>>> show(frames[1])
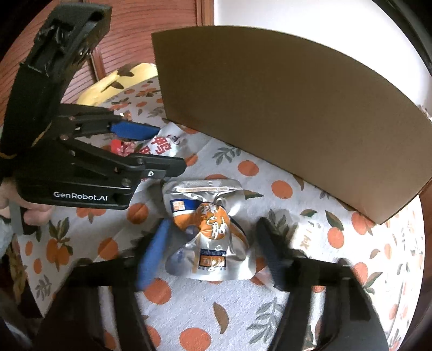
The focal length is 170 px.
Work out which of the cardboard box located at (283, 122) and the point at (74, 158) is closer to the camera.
The point at (74, 158).
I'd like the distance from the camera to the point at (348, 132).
8.4 cm.
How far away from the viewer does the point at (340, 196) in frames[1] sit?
12.5 cm.
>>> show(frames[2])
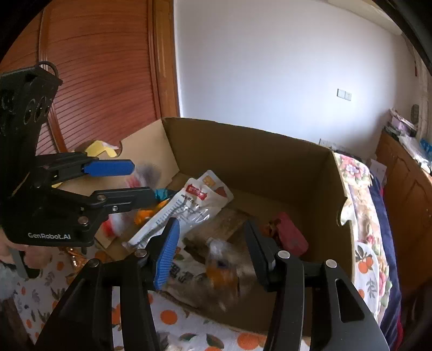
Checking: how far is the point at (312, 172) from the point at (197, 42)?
199.1 cm.
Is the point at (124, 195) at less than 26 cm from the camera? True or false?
True.
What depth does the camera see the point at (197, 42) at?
142.4 cm.
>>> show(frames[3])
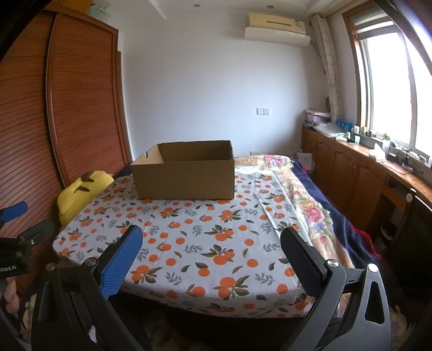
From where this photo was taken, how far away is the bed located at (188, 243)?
33.4 cm.
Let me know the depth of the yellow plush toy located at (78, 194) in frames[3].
61.9 cm.
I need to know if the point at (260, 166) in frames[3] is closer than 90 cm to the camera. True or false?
False.
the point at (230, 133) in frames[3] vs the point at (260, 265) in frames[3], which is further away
The point at (230, 133) in frames[3].
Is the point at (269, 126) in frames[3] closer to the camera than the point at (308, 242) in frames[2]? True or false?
False.
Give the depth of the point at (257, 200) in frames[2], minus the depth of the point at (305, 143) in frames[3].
-168.0 cm.
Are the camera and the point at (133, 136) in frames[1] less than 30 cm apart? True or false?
True.
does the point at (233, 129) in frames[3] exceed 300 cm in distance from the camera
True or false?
False.
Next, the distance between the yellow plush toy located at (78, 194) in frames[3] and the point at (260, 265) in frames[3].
81.9 cm.
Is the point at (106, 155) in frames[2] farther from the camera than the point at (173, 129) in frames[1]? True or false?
True.
